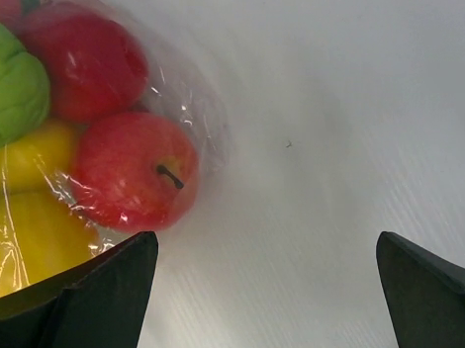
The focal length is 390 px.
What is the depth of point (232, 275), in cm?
29.3
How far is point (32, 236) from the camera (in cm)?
20.6
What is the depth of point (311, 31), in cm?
28.3
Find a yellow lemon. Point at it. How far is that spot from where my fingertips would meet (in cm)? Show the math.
Where the fingertips would meet: pixel (265, 242), depth: about 14.9 cm
Yellow lemon: pixel (27, 165), depth: about 21.3 cm
Ahead = object depth - fingertip depth = 21.3 - 14.9 = 6.4 cm
Right of the fingertips: about -13.3 cm
Down from the fingertips: about -3.4 cm
Distance = sqrt(ahead^2 + right^2 + down^2) = sqrt(6.4^2 + (-13.3)^2 + (-3.4)^2) = 15.1 cm
